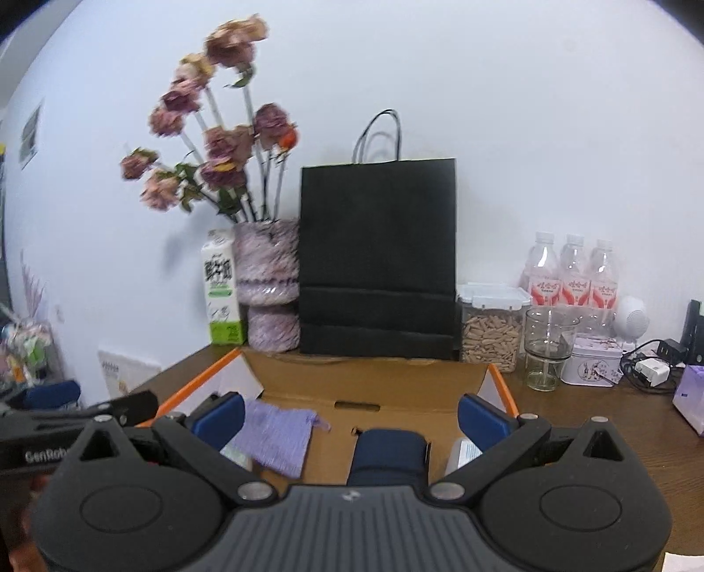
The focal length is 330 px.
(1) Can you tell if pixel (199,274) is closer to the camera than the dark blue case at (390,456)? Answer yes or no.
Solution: No
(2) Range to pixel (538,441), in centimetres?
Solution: About 7.3 centimetres
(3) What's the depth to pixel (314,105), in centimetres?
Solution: About 55.8 centimetres
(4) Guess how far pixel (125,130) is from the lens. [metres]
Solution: About 0.711 metres
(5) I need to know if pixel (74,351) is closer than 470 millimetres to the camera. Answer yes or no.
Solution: No
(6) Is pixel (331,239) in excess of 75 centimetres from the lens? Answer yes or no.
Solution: No
